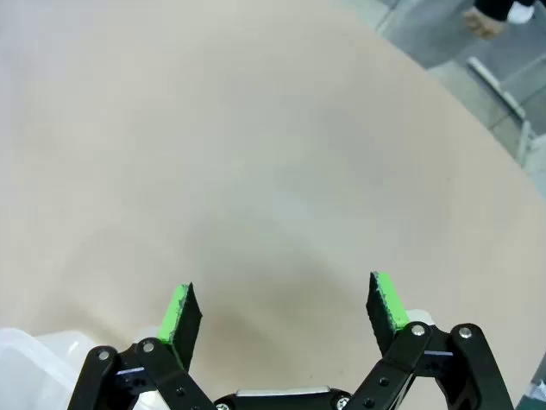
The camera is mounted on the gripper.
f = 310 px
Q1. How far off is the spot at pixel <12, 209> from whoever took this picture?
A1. 21.9 centimeters

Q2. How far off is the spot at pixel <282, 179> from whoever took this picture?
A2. 25.6 centimeters

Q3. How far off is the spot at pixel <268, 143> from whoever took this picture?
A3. 25.8 centimeters

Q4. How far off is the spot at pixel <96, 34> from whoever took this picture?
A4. 25.0 centimeters

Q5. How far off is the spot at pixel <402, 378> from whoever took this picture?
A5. 7.5 centimeters

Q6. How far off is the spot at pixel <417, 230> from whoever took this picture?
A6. 26.7 centimeters

